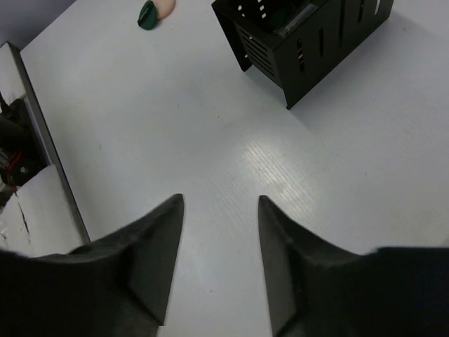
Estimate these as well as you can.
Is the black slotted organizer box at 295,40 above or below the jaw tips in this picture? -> Above.
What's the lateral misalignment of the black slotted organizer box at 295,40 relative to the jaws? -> 71 millimeters right.
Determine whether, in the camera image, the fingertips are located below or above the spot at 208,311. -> Above.
